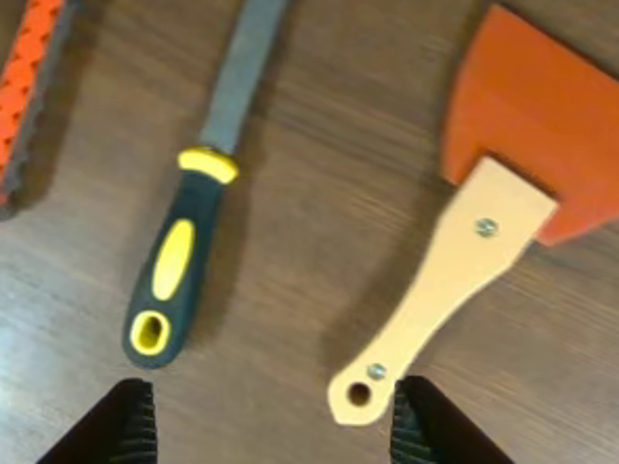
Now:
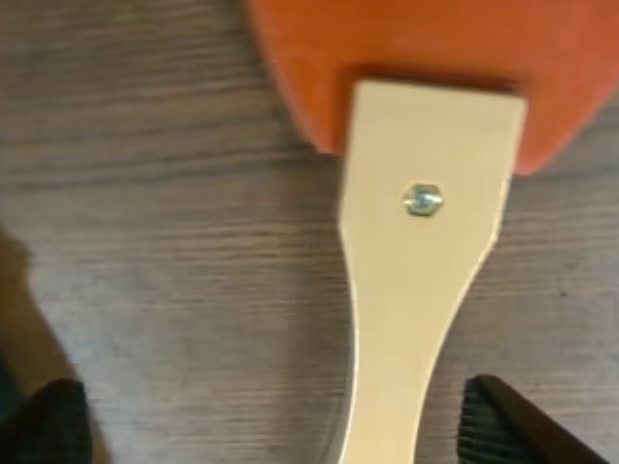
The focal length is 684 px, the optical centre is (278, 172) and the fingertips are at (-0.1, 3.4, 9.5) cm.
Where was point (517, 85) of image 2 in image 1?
[558, 196]
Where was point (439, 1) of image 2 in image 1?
[541, 140]
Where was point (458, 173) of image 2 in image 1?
[508, 222]
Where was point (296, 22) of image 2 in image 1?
[472, 116]
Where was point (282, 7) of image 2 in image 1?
[469, 106]
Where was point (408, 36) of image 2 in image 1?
[519, 148]
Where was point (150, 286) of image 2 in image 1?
[316, 209]
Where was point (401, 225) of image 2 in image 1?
[469, 235]
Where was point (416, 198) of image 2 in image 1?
[483, 225]
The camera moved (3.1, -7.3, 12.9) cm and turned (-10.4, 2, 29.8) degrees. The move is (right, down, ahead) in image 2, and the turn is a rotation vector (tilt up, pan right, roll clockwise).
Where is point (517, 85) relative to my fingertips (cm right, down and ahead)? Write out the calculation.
In image 1: (558, 196)
Lens distortion: small
Without the rotation = (558, 196) rotated by (10.4, -2, -29.8) degrees = (482, -62)
Disparity in y = -62 - 85 = -147 px
Pixels from centre = -62 - 172 = -234 px
Depth = (focal length * move down - pixels from centre * move ahead) / disparity = (684 * (-7.3) - (-234) * 12.9) / (-147) = (-4993.2 - (-3018.6)) / (-147) = -1974.6 / (-147) = 13.4 cm
Right of the camera = (x - centre x) * depth / focal length = (517 - 278) * 13.4 / 684 = 4.7 cm
Down from the camera = (y - centre y) * depth / focal length = (85 - 172) * 13.4 / 684 = -1.7 cm
From the fingertips = (right, down, depth) - fingertips = (4.7, -1.7, 13.4) - (-0.1, 3.4, 9.5) = (4.8, -5.1, 3.9) cm
If I closed now, would that point be between the fingertips? no
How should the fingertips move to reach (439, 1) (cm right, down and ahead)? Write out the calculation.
In image 1: (541, 140)
Lens distortion: small
Without the rotation = (541, 140) rotated by (10.4, -2, -29.8) degrees = (441, -106)
Disparity in y = -106 - 1 = -107 px
Pixels from centre = -106 - 172 = -278 px
Depth = (focal length * move down - pixels from centre * move ahead) / disparity = (684 * (-7.3) - (-278) * 12.9) / (-107) = (-4993.2 - (-3586.2)) / (-107) = -1407 / (-107) = 13.1 cm
Right of the camera = (x - centre x) * depth / focal length = (439 - 278) * 13.1 / 684 = 3.1 cm
Down from the camera = (y - centre y) * depth / focal length = (1 - 172) * 13.1 / 684 = -3.3 cm
From the fingertips = (right, down, depth) - fingertips = (3.1, -3.3, 13.1) - (-0.1, 3.4, 9.5) = (3.2, -6.7, 3.6) cm
If I closed now, would that point be between the fingertips? no
